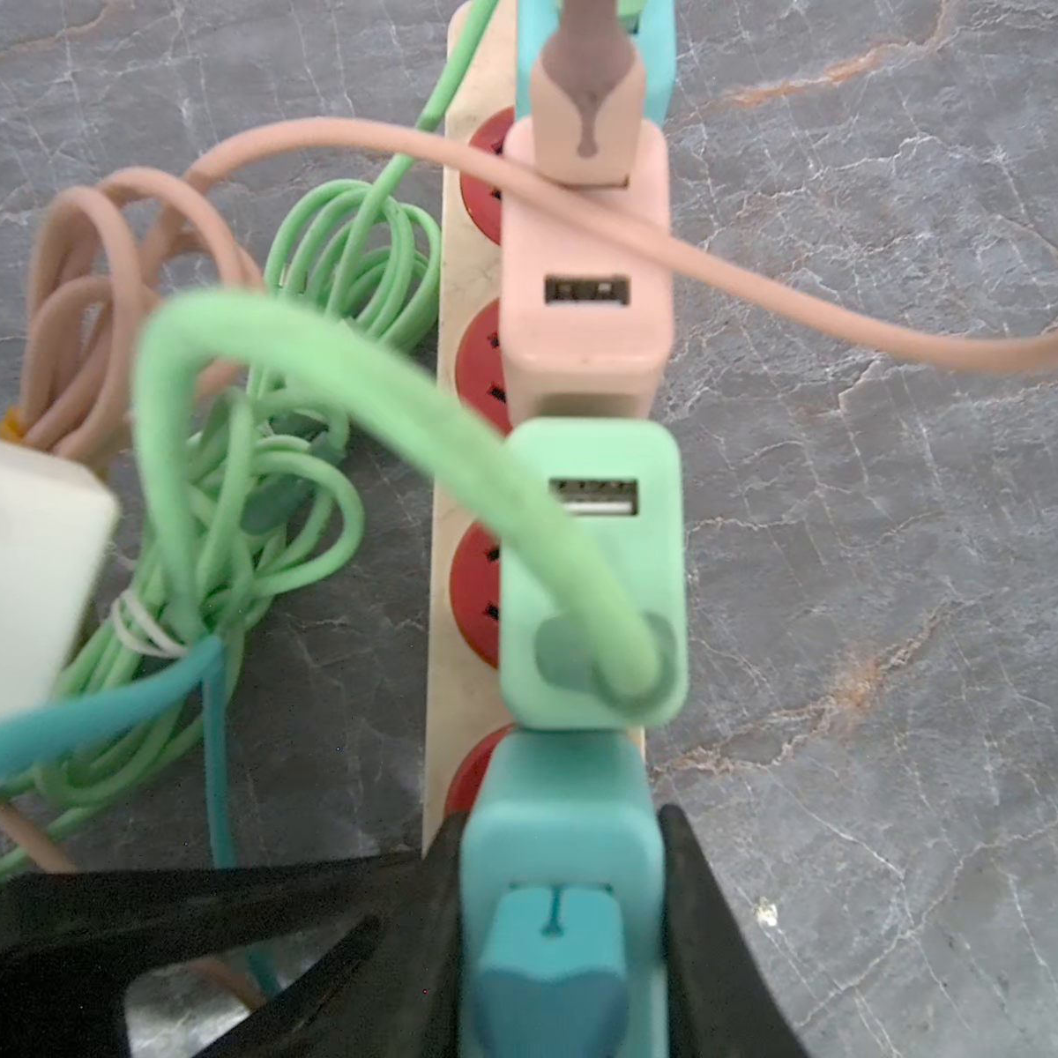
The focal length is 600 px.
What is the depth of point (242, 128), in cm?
17.3
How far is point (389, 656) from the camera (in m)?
0.151
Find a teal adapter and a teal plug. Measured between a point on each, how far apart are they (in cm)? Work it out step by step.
Teal adapter: at (562, 846), depth ~ 7.1 cm
Teal plug: at (550, 986), depth ~ 6.2 cm
Offset in the image plane ~ 0.9 cm
Depth offset = 7.1 - 6.2 = 0.9 cm
Total distance = sqrt(offset in the image plane**2 + depth offset**2) = sqrt(0.9**2 + 0.9**2) = 1.3 cm
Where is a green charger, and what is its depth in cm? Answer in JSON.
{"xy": [608, 465], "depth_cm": 8.1}
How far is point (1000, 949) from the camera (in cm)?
15.2
